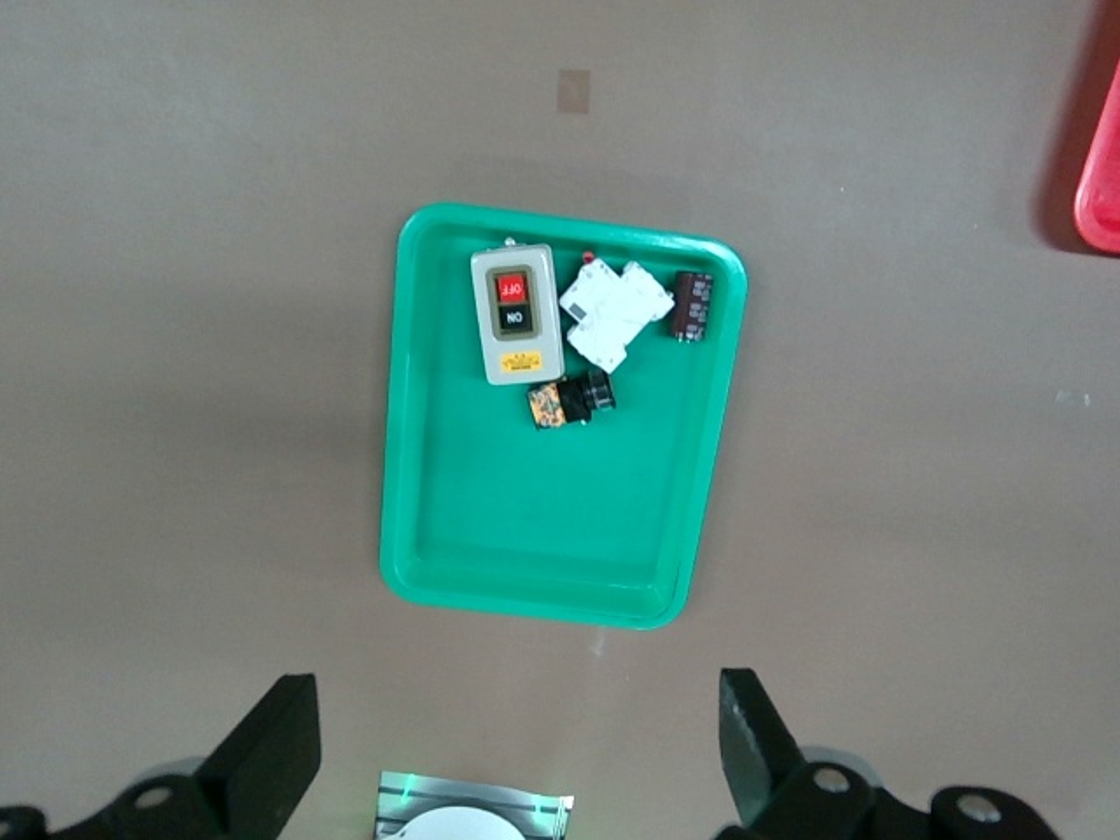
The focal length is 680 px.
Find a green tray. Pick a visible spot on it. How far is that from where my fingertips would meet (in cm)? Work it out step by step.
Where the fingertips would meet: at (522, 684), depth ≈ 16.4 cm
Green tray: at (545, 508), depth ≈ 58.7 cm
Ahead = object depth - fingertip depth = 58.7 - 16.4 = 42.3 cm
Right of the fingertips ≈ -0.7 cm
Down from the fingertips ≈ 0.8 cm
Total distance = √(ahead² + right² + down²) = √(42.3² + (-0.7)² + 0.8²) = 42.3 cm
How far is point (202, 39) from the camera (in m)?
0.486
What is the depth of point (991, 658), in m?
0.628
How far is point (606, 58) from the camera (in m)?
0.487
